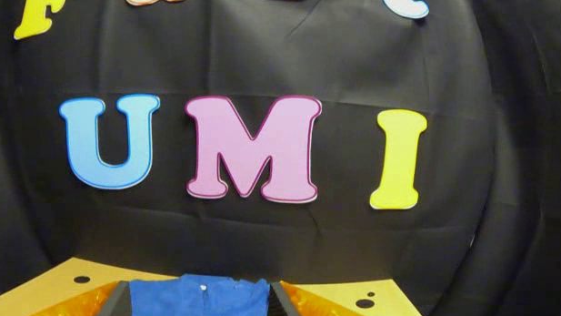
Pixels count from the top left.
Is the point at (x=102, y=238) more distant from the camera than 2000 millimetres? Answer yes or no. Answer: no
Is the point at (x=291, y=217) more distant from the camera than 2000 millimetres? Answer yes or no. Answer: no
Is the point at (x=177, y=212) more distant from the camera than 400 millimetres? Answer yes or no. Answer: yes
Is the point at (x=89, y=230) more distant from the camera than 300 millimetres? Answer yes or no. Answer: yes
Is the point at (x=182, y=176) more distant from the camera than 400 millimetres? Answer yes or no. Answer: yes
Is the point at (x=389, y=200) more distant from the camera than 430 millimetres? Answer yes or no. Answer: yes
